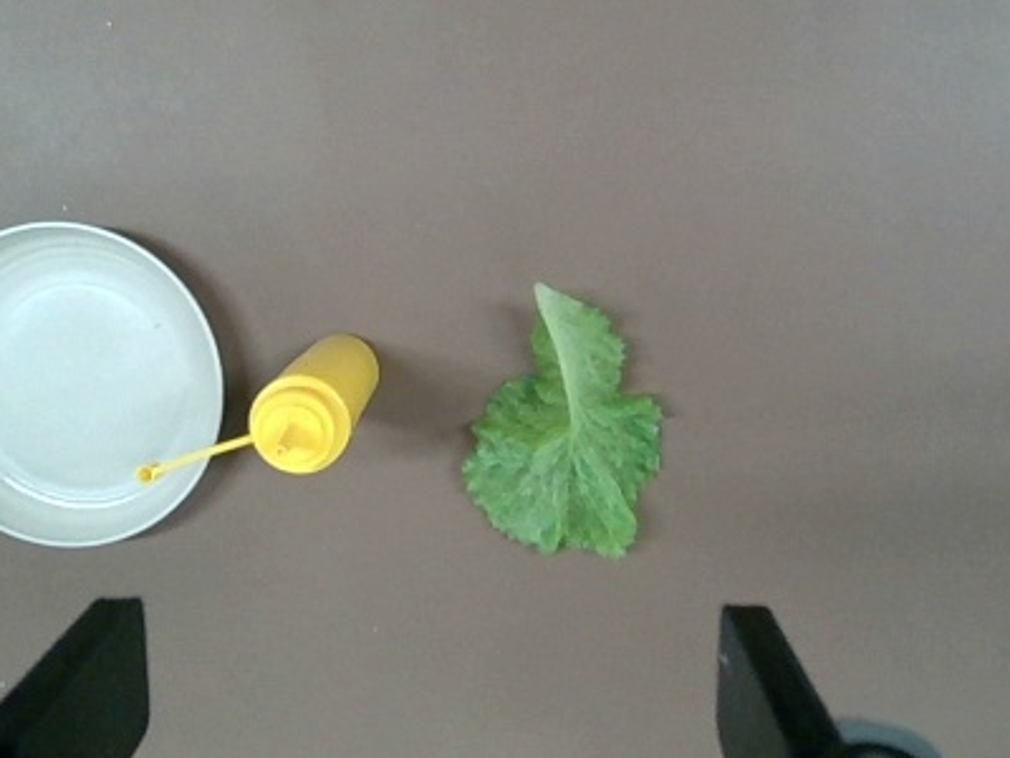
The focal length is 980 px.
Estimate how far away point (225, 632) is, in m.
0.62
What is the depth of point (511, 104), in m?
0.58
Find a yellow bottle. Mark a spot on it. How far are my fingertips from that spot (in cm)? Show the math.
Where the fingertips would meet: at (441, 628), depth: about 16.4 cm
Yellow bottle: at (306, 413), depth: about 44.7 cm
Ahead = object depth - fingertip depth = 44.7 - 16.4 = 28.3 cm
Right of the fingertips: about -8.0 cm
Down from the fingertips: about 0.5 cm
Total distance = sqrt(ahead^2 + right^2 + down^2) = sqrt(28.3^2 + (-8.0)^2 + 0.5^2) = 29.4 cm
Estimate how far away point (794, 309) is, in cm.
58.4
